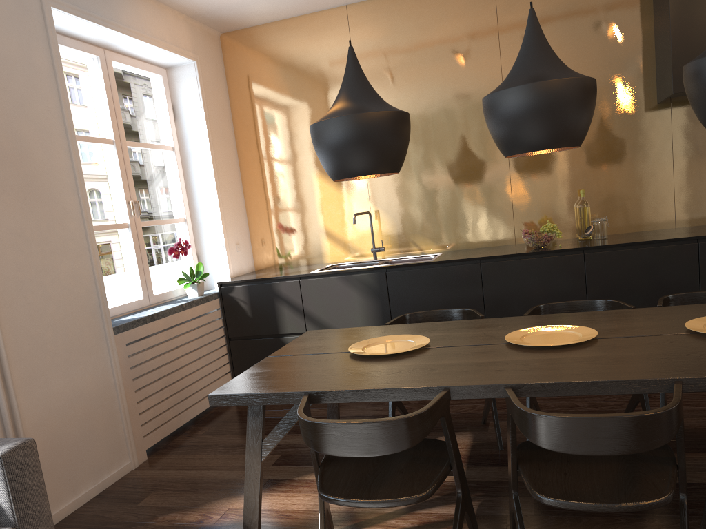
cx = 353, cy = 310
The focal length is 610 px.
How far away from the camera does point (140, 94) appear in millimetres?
48428

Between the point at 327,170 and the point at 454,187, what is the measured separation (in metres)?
2.31

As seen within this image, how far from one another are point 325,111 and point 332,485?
3.44 meters

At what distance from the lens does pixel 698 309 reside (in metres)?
2.64

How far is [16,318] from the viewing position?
9.08 feet

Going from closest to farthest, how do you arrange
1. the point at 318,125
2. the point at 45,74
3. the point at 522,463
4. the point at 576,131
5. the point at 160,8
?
1. the point at 522,463
2. the point at 576,131
3. the point at 318,125
4. the point at 45,74
5. the point at 160,8

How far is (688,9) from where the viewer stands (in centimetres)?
355

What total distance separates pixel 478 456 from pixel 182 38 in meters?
3.46

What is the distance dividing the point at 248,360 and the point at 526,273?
6.83 ft

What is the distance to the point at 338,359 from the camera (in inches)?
101

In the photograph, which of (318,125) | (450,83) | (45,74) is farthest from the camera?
(450,83)

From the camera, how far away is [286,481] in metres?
3.04

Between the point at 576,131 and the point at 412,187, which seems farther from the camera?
the point at 412,187

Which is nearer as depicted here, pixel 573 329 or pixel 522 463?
pixel 522 463

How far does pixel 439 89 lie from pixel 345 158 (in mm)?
2442

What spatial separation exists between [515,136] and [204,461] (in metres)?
2.40

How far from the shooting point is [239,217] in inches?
195

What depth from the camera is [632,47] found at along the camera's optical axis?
13.4 feet

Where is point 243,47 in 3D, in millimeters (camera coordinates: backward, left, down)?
(-4811, 868, -2078)

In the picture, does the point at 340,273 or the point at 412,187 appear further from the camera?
the point at 412,187

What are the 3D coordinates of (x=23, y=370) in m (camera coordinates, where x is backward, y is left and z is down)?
(-2.78, 1.50, 0.27)

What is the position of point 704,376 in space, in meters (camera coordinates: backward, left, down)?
(-1.79, -1.03, 0.19)

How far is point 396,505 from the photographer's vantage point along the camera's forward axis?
6.19 ft
